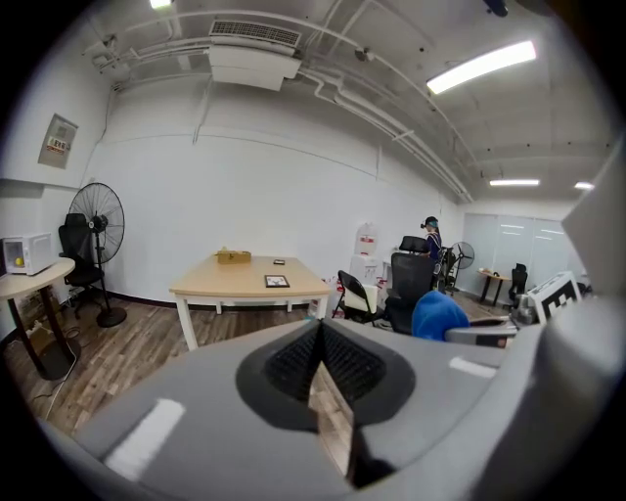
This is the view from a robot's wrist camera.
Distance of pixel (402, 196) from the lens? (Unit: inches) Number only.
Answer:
98.5
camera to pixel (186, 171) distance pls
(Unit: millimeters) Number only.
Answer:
1247
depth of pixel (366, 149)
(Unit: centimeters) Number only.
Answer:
206.7
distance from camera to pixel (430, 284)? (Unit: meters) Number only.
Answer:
1.326
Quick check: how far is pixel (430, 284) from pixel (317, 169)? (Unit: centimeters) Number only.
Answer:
195.1
